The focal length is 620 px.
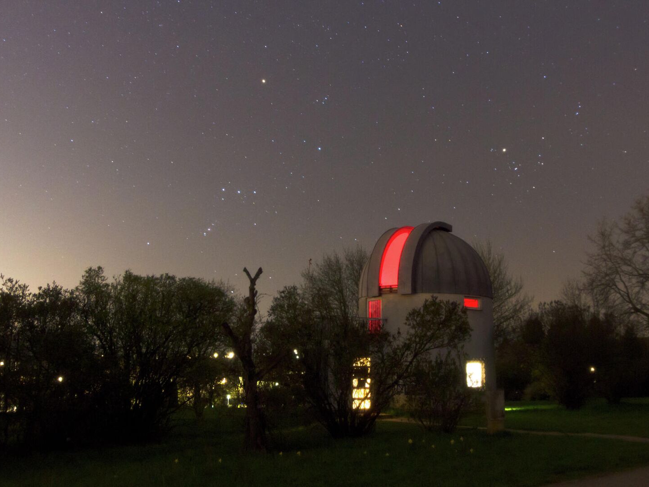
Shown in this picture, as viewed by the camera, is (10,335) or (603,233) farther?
(603,233)

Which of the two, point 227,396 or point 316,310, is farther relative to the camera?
point 227,396

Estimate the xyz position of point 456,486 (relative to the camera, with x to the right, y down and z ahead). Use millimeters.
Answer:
(1833, 3383, 8637)

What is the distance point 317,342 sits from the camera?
1387 cm

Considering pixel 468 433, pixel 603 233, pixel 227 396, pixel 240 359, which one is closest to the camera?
pixel 240 359

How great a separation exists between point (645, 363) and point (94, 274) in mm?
25088

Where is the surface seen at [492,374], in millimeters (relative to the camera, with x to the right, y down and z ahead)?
(7361, 5751, 27173)

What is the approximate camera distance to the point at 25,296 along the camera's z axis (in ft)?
46.7

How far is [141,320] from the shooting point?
626 inches

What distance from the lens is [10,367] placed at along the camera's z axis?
13.8 meters

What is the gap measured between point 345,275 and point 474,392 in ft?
81.1

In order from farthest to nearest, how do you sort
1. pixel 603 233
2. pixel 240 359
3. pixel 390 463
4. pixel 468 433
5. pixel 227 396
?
1. pixel 603 233
2. pixel 227 396
3. pixel 468 433
4. pixel 240 359
5. pixel 390 463

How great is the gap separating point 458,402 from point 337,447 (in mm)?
3646

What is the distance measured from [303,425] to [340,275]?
27734mm

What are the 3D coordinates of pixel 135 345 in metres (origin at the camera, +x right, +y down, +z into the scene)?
(-4.94, 2.67, 16.20)

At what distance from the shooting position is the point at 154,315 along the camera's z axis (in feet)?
52.4

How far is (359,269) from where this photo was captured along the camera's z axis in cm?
4239

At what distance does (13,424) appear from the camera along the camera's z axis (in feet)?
46.3

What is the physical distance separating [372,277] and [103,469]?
16677 millimetres

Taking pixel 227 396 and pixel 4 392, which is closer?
pixel 4 392

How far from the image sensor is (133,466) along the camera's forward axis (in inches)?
457

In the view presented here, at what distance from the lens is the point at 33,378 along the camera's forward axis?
1406 cm

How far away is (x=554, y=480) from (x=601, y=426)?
970 cm
